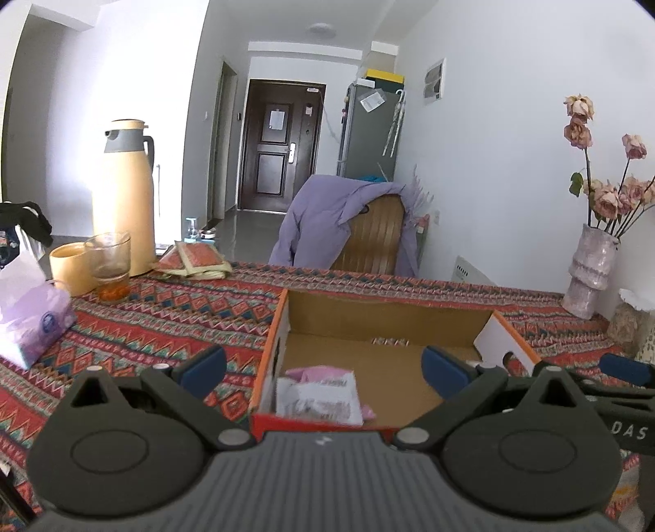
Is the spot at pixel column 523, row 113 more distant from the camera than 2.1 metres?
no
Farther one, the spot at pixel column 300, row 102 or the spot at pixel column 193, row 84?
the spot at pixel column 300, row 102
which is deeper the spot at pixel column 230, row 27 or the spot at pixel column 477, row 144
the spot at pixel column 230, row 27
